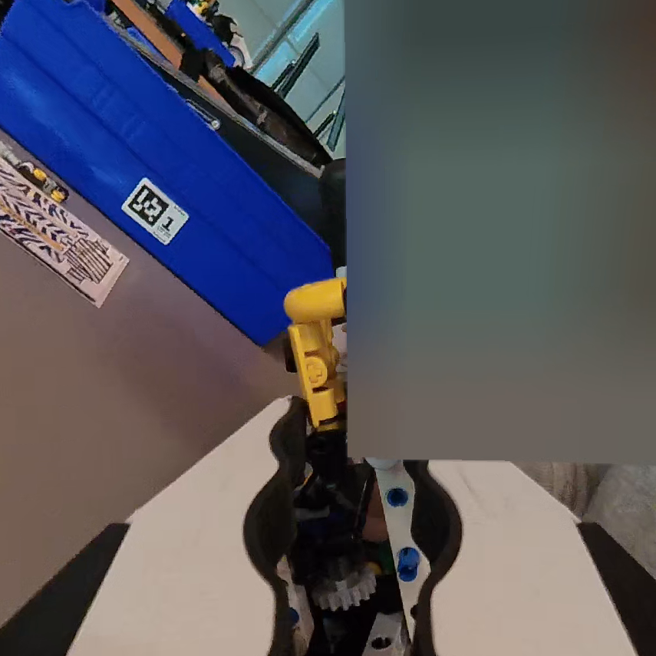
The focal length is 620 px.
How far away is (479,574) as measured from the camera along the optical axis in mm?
79

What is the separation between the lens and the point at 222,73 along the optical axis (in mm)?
1722

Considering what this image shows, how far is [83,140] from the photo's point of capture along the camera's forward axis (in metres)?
0.49

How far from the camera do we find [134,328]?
0.38m

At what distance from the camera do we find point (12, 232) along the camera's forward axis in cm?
35.8

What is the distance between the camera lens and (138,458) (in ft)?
0.89

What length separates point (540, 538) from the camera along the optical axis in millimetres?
85

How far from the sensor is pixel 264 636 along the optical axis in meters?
0.07
